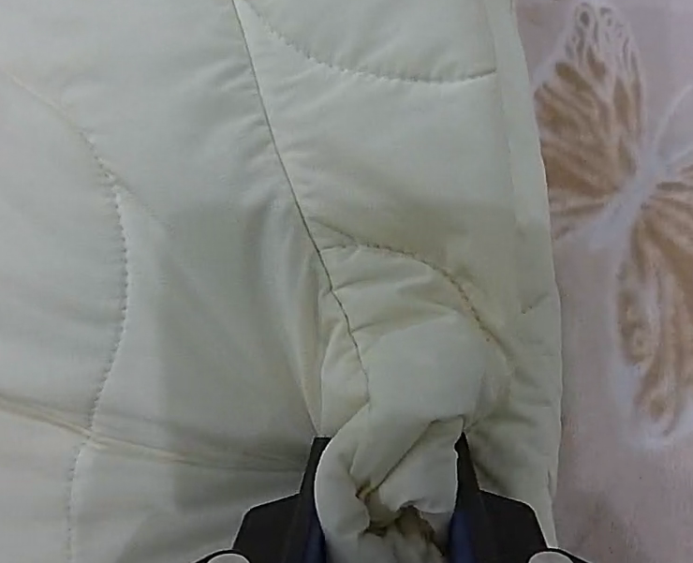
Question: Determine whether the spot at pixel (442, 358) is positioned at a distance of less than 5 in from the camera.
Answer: Yes

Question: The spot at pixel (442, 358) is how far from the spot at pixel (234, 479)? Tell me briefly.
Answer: ~2.2 in

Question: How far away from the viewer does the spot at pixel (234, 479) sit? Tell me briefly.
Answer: The spot at pixel (234, 479) sits about 4.9 in away.

